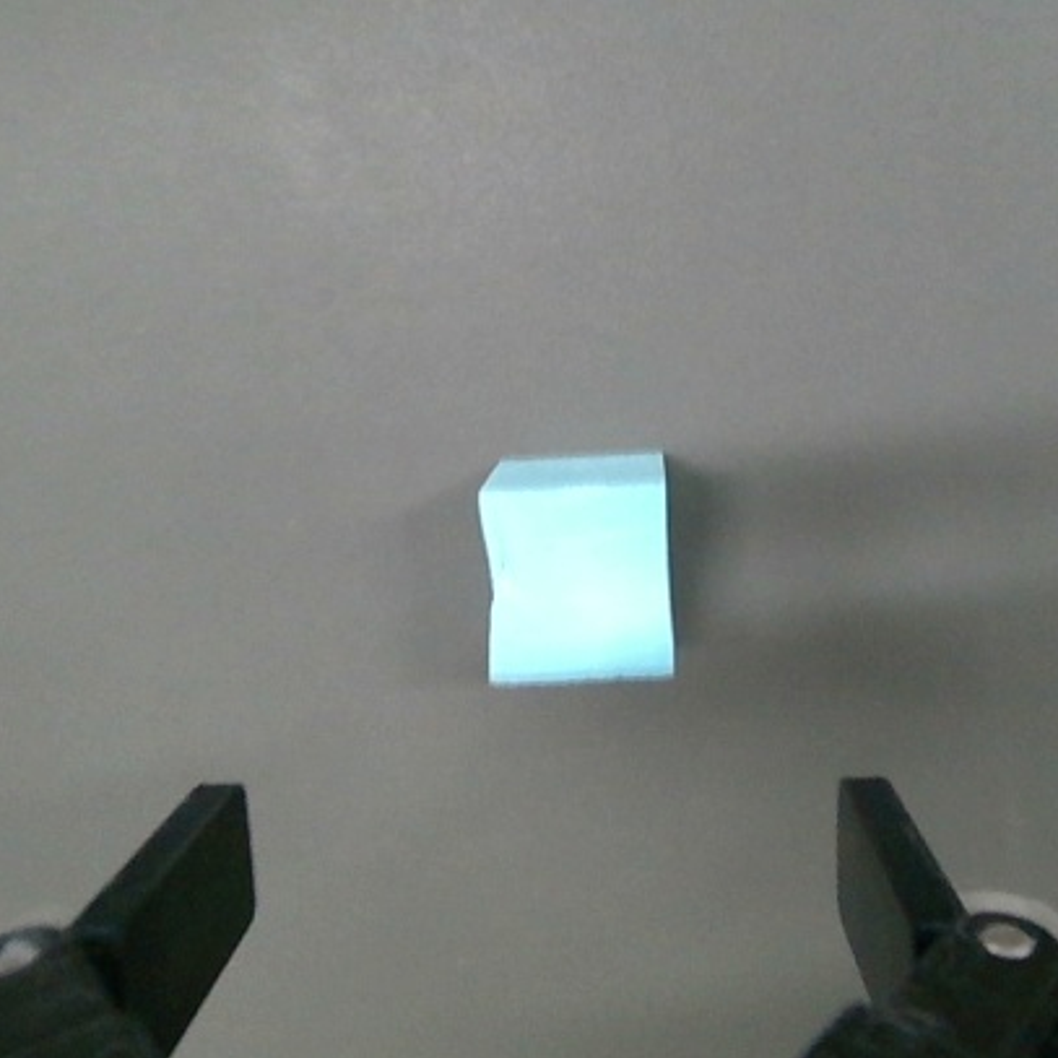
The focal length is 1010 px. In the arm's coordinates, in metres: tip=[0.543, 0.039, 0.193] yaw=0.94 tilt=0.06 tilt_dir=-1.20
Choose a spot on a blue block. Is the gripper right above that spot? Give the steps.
Blue block: pixel (570, 526)
Spot straight below the gripper: (590, 616)
Gap right in the picture ≈ -0.006 m
Gap up in the picture ≈ 0.027 m
Picture right, in the arm's axes = (cos(yaw), sin(yaw)) = (cos(0.94), sin(0.94)) = (0.590, 0.808)
Picture up, in the arm's axes = (-sin(yaw), cos(yaw)) = (-0.808, 0.590)
Move = gap right * picture right + gap up * picture up = -0.006 * (0.590, 0.808) + 0.027 * (-0.808, 0.590) = (-0.025, 0.011) m
Goal = tip + move = (0.543, 0.039) + (-0.025, 0.011) = (0.518, 0.050) m
Length of the move = sqrt((-0.025)^2 + 0.011^2) = 0.027 m
Lined up (within 0.02 m)? 0.027 >= 0.02, so no
